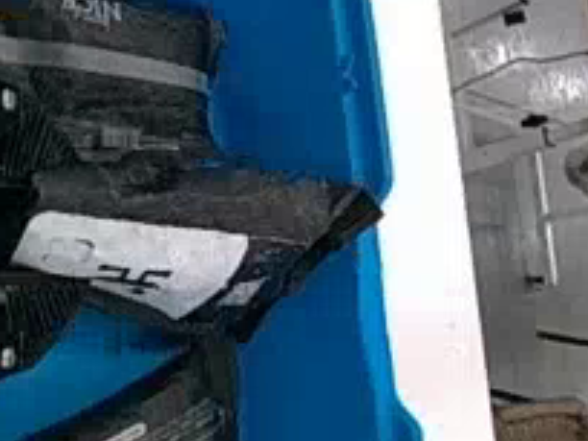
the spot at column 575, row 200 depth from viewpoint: 95 inches.
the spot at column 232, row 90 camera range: 11 inches.
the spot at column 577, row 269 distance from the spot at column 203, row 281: 98 inches.
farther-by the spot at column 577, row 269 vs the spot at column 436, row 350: 80 inches.
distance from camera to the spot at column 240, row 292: 8 inches.
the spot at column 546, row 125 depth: 42 inches.
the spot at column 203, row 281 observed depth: 8 inches.
